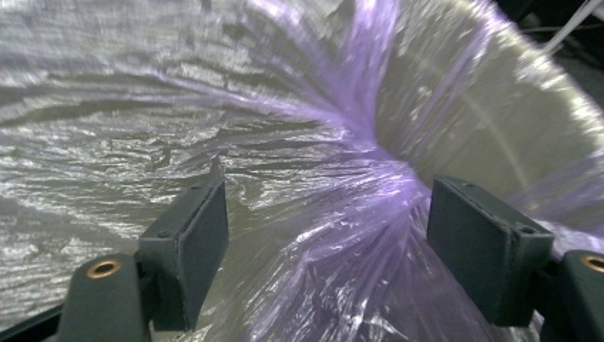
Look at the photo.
Answer this for the image: pixel <533, 248> closer to the camera than pixel <536, 23>?
=> yep
Find the distance between pixel <587, 80> and pixel <533, 248>. I need it in m. Reply in plain English.
=> Measured point to point, pixel <587, 80> and pixel <533, 248> are 1.99 m apart.
From the viewpoint of this shot, is pixel <587, 80> under 0.7 m away?
=> nope
